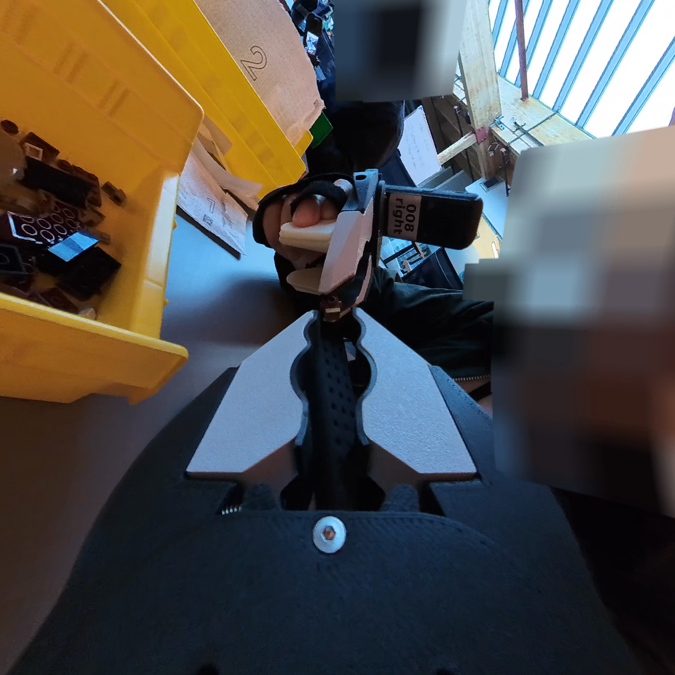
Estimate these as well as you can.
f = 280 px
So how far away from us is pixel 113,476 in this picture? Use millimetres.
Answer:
160 mm.
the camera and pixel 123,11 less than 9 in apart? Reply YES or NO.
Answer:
NO.
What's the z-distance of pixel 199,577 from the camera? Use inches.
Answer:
1.8 in.
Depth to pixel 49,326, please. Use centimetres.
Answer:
8.5 cm.
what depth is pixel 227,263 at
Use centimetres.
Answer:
33.1 cm.
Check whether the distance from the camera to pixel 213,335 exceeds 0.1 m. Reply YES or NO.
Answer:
YES.
